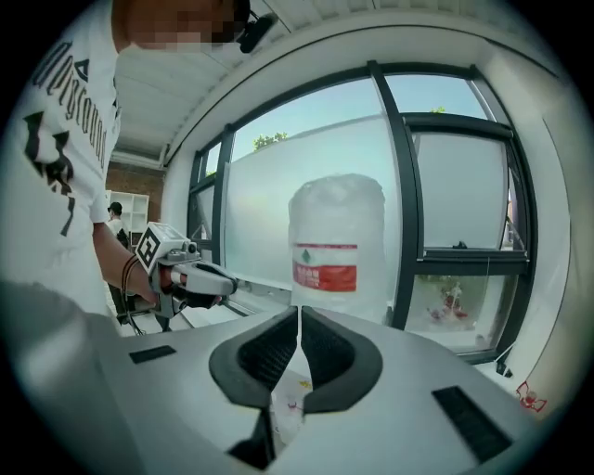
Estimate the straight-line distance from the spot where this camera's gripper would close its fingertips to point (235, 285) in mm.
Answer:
143

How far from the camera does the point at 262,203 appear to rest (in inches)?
46.58

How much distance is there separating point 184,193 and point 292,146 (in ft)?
6.271

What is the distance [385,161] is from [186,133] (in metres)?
2.578

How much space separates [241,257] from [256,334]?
1.400 meters

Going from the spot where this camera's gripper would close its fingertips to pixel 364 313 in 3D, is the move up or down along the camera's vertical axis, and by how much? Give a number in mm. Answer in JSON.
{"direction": "down", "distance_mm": 116}

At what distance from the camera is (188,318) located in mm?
1384

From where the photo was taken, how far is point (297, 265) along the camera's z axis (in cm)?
34.3

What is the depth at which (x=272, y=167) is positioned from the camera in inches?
44.27

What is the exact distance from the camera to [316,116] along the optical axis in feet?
3.026

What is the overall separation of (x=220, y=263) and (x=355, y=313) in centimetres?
153.2

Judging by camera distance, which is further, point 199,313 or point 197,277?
point 199,313

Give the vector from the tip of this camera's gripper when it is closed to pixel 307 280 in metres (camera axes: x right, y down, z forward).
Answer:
(0.027, 0.046, 0.207)

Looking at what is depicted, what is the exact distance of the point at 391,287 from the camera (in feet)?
2.359

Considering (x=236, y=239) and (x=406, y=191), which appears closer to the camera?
(x=406, y=191)

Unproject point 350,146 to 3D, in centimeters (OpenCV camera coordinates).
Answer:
(34.3, -61.5, 80.9)

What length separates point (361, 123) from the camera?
76.1 centimetres

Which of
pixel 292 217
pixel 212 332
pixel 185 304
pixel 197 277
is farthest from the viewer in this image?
pixel 292 217

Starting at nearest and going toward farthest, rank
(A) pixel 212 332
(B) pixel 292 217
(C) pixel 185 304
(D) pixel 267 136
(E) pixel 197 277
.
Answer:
(A) pixel 212 332 → (E) pixel 197 277 → (C) pixel 185 304 → (B) pixel 292 217 → (D) pixel 267 136

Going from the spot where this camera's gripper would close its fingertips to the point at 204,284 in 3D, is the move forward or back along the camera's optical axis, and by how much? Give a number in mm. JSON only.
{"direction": "forward", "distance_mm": 77}

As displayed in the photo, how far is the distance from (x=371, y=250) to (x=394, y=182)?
683 mm

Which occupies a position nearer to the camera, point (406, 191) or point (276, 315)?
point (276, 315)

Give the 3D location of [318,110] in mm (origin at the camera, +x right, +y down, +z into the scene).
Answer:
(161, -1042, 909)

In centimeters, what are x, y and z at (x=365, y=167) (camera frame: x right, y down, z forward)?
(41.5, -44.2, 77.7)

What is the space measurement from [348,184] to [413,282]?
0.690 m

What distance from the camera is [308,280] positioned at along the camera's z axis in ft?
1.020

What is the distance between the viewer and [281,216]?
3.551 feet
